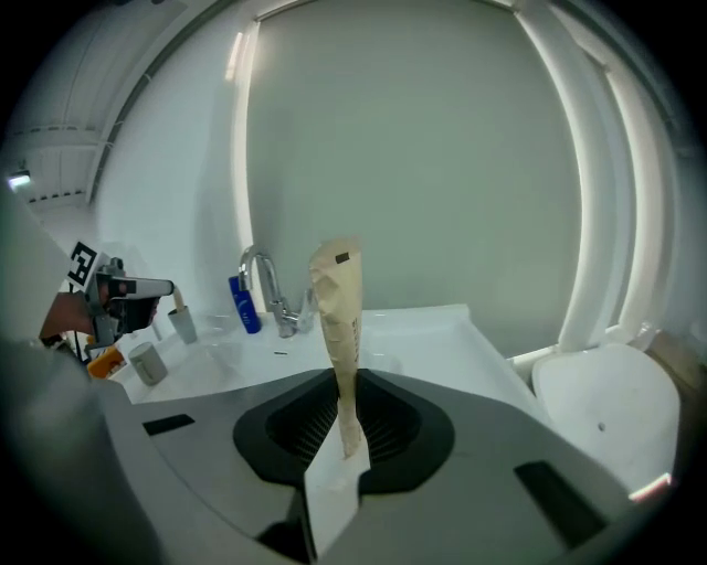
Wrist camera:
* **measured depth of the surface at (317, 140):** 454 millimetres
* **viewer distance to the surface at (315, 241):** 561 millimetres
* **the surface at (202, 243) depth from viewpoint:** 470 millimetres
* **distance between the surface at (315, 241) and the surface at (259, 360):** 413 millimetres
* **the surface at (384, 349) distance to camera:** 396 millimetres
* **the surface at (259, 360) depth:** 399 millimetres
